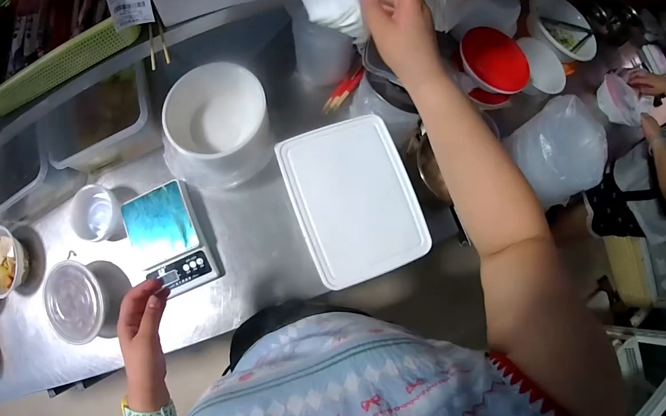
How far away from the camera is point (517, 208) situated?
1.065 feet

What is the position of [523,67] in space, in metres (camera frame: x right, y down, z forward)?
(0.410, -0.302, 0.630)

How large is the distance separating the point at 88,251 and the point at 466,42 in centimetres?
90.3

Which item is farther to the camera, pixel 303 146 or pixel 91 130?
pixel 91 130

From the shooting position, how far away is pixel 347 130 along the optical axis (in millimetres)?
578

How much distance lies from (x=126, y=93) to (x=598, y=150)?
99.2 centimetres

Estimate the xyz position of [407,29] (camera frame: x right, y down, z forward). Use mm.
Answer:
(74, -177, 309)

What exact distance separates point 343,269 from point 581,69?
1.011 m

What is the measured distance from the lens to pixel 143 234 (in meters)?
0.607

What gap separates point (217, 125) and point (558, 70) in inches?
33.27

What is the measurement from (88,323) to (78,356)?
15.7cm

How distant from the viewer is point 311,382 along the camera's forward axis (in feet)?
0.929

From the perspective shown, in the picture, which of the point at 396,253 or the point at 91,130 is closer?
the point at 396,253

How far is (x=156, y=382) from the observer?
36.2cm

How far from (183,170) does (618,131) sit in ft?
4.094

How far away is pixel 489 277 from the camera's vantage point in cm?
34.7

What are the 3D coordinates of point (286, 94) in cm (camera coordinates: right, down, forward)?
(-9.9, -24.5, 72.4)

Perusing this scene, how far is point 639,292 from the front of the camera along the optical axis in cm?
134.8

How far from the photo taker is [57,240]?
0.617 meters

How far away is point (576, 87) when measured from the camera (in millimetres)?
852
